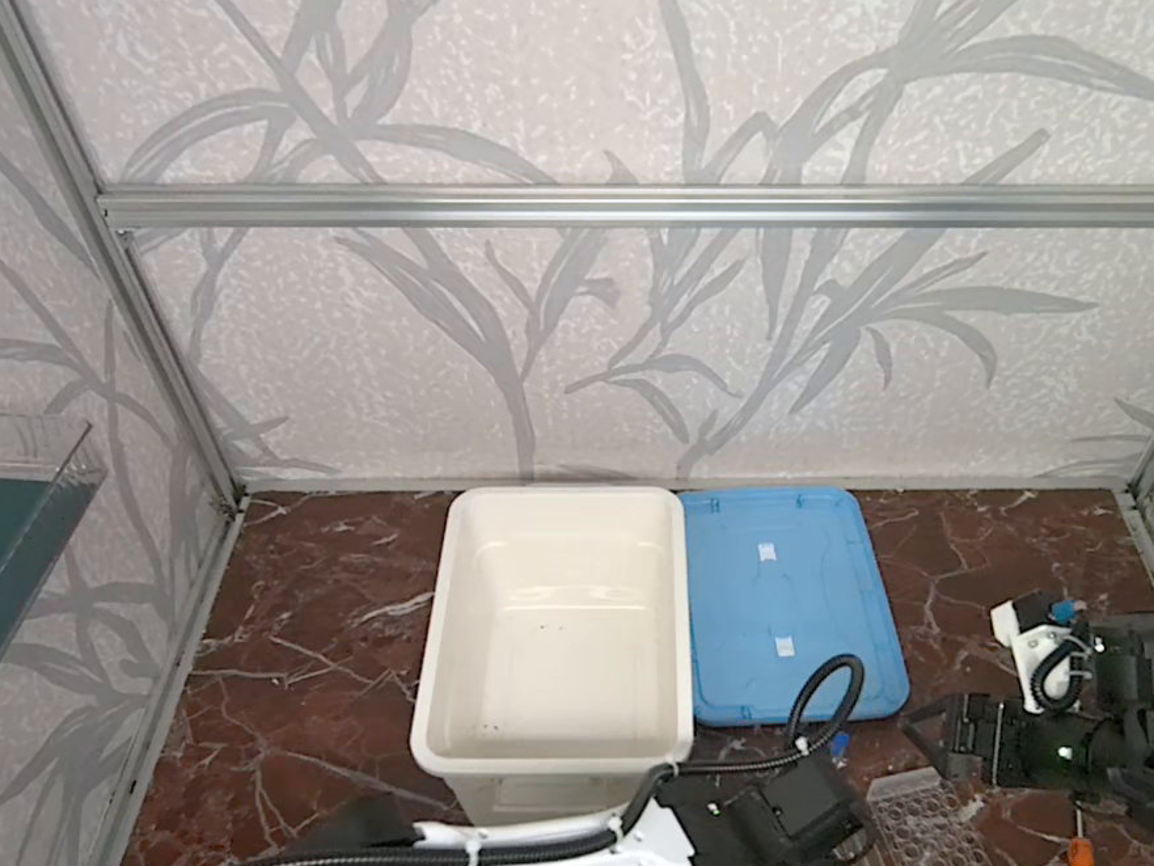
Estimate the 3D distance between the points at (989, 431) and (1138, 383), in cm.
17.9
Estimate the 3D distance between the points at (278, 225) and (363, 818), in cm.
74.6
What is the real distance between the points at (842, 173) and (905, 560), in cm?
45.3
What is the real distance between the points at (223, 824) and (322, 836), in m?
0.544
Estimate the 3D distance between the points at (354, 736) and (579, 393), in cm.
48.0
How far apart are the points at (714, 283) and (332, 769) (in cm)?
65.9
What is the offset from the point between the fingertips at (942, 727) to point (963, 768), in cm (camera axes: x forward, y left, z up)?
-9.0, 1.2, -1.5
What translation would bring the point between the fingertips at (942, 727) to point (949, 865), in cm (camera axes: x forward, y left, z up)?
8.7, -3.3, -14.1
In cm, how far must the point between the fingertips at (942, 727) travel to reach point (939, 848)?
17.2
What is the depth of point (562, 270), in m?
1.049
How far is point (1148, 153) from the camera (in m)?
0.956
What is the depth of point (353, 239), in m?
1.014
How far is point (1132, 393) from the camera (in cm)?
118.3
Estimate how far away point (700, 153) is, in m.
0.953
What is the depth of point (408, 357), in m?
1.136
